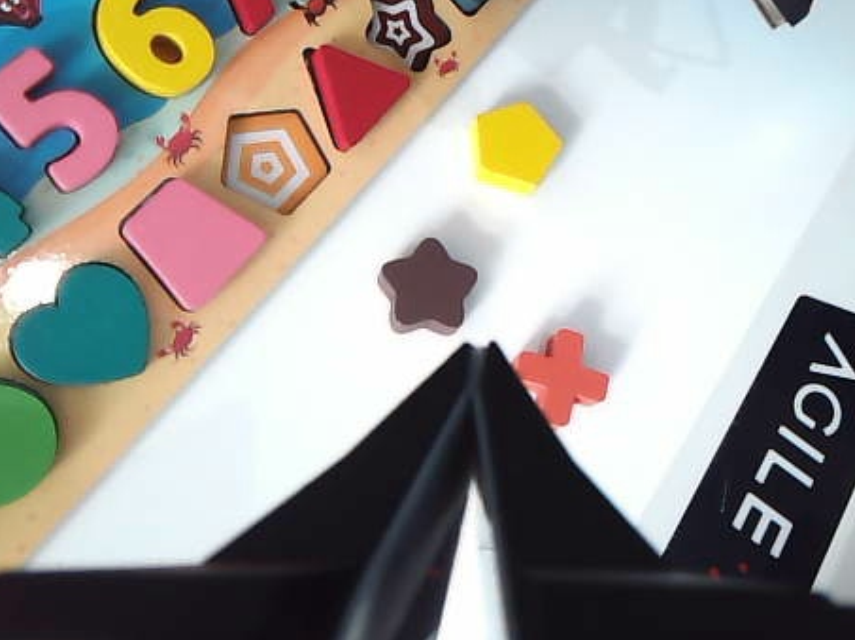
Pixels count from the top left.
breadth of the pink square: 35 mm
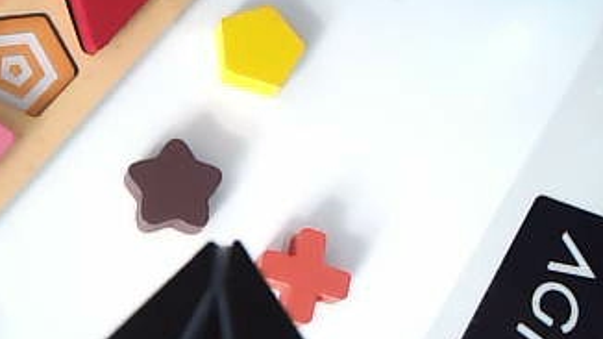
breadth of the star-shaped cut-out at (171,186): 32 mm
